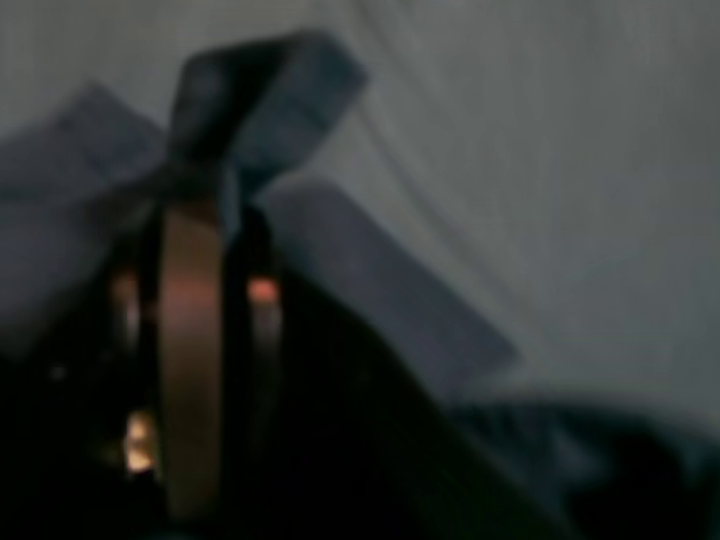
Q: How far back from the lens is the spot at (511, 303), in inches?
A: It's 7.4 inches away.
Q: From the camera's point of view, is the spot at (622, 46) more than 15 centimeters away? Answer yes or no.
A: yes
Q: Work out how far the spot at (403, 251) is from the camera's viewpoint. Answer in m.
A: Roughly 0.195 meters from the viewpoint.
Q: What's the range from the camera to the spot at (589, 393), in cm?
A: That's 18.0 centimeters.
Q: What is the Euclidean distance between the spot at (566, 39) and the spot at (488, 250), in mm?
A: They're about 58 millimeters apart.
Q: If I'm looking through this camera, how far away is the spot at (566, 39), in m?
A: 0.203 meters.
